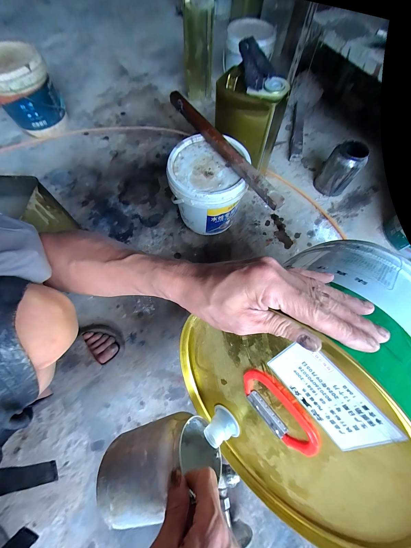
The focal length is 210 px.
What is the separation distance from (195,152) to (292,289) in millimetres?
491

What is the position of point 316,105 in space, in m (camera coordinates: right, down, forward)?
(0.445, -0.675, 0.836)

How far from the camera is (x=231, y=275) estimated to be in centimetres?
16.8

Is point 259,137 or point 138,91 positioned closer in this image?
point 259,137

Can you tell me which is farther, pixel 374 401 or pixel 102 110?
pixel 102 110

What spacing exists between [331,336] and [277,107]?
55.4 centimetres

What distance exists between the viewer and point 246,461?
0.957ft

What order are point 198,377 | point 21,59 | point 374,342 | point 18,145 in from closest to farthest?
point 374,342 → point 198,377 → point 21,59 → point 18,145

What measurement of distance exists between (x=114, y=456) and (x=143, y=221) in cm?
56.3

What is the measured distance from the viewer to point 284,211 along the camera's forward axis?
26.12 inches

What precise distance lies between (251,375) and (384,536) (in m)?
0.159

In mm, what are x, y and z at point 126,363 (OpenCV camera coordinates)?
(-198, 223, 520)

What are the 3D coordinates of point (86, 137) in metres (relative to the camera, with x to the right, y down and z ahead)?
(-0.468, -0.539, 0.819)

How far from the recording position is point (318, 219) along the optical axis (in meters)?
0.652

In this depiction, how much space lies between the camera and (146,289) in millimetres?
220

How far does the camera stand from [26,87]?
0.653m

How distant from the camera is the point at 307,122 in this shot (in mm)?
796

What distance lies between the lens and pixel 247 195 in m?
0.696

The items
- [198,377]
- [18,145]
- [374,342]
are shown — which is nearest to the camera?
[374,342]

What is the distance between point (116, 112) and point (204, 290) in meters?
1.022

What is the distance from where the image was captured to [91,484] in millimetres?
437

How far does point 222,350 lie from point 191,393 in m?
0.131
